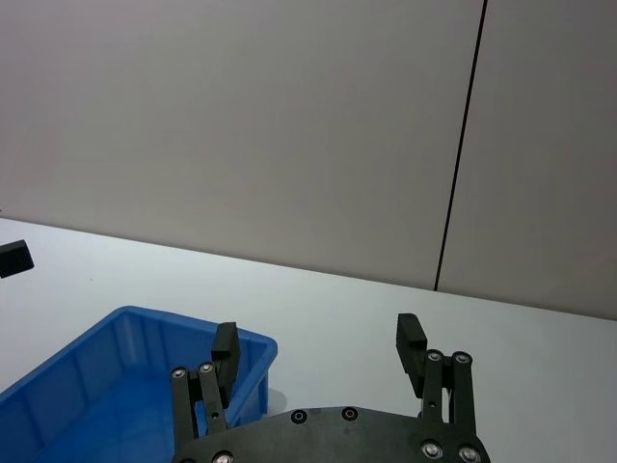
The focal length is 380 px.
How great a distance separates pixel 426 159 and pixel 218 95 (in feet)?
1.028

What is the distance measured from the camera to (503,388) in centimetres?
39.2

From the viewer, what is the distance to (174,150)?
612mm

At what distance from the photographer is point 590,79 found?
42.1cm

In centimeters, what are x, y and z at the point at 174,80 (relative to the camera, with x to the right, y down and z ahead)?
(-19.8, -22.8, 56.9)

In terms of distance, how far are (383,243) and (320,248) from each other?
99 millimetres

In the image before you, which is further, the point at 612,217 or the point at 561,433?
the point at 612,217

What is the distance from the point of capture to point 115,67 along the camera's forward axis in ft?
1.918

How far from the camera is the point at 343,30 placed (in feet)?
1.579

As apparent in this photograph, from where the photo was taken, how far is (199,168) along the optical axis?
24.02 inches

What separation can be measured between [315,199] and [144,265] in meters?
0.296

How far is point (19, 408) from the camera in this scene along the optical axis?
0.288 metres

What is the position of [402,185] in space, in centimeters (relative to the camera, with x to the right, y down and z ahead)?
(13.5, -6.5, 53.1)

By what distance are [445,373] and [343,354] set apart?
0.310 meters

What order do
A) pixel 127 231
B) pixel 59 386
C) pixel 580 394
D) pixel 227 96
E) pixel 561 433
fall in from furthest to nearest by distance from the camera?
pixel 127 231 → pixel 227 96 → pixel 580 394 → pixel 561 433 → pixel 59 386

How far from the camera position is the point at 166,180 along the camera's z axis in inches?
25.08

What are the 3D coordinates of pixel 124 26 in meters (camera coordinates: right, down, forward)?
(-0.267, -0.304, 0.556)

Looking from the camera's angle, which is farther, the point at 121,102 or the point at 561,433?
the point at 121,102

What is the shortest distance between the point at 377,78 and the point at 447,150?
0.132 m

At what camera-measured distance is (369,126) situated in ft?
1.689

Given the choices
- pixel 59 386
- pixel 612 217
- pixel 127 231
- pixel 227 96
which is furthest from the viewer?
pixel 127 231

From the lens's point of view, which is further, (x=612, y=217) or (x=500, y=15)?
(x=612, y=217)

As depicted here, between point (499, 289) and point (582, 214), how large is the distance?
0.145 m
